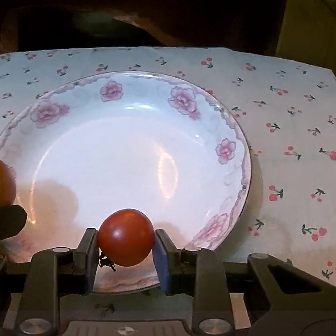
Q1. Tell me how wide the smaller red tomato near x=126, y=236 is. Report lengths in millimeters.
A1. roughly 25 mm

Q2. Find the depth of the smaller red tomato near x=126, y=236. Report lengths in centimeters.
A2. Somewhere near 13.0 cm.

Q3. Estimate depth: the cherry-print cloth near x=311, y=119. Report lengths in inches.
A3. 9.6 in.

